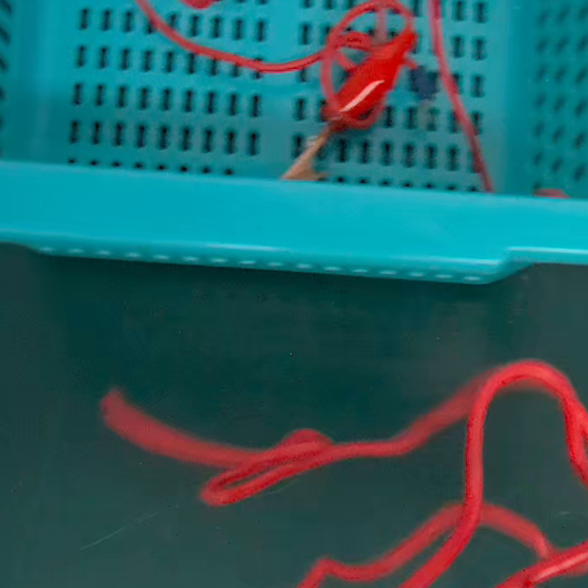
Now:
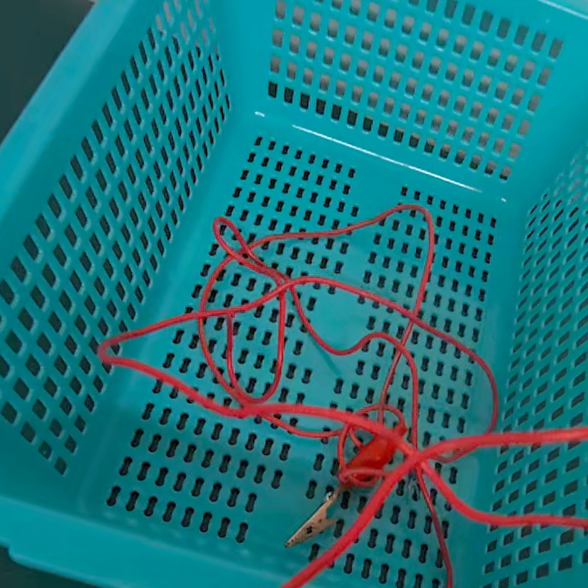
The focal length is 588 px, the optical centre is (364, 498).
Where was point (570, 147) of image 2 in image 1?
out of view
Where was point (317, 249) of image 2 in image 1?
out of view
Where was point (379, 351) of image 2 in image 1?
out of view
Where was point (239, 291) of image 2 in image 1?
out of view
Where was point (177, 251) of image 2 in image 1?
out of view
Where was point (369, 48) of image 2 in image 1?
out of view
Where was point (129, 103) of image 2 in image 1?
out of view
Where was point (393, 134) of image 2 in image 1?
out of view
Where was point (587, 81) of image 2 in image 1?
out of view
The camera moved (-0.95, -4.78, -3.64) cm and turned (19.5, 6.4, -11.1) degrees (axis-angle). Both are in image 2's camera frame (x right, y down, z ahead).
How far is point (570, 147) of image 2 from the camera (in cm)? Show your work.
Match in image 1: out of view, so can't triangulate
Depth by eye ≈ 35.2 cm
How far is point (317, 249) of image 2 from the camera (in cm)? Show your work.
Match in image 1: out of view, so can't triangulate
Depth by eye ≈ 35.7 cm
